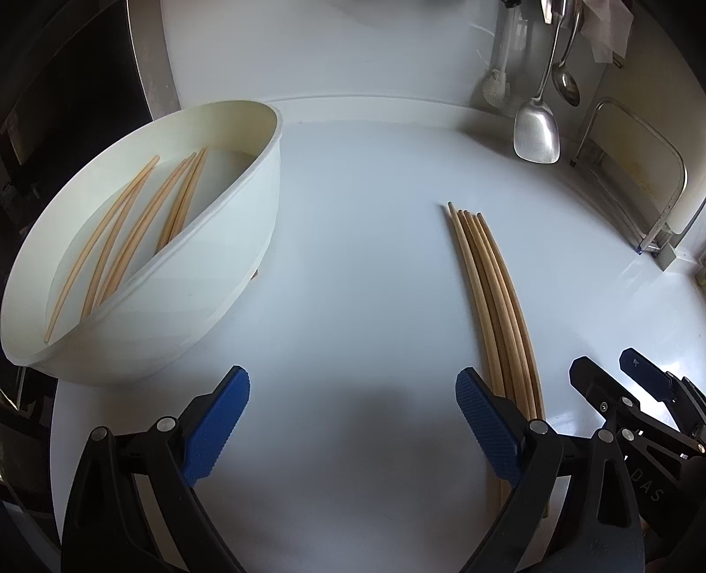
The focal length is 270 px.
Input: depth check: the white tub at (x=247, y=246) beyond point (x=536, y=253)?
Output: no
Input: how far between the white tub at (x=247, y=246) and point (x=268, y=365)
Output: approx. 6.6 cm
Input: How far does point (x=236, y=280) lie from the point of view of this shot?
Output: approx. 14.2 cm
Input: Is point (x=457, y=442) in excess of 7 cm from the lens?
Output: yes
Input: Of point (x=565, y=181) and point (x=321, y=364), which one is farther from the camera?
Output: point (x=565, y=181)
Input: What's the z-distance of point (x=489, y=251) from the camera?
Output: approx. 18.8 cm
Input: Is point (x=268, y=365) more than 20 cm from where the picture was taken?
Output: no
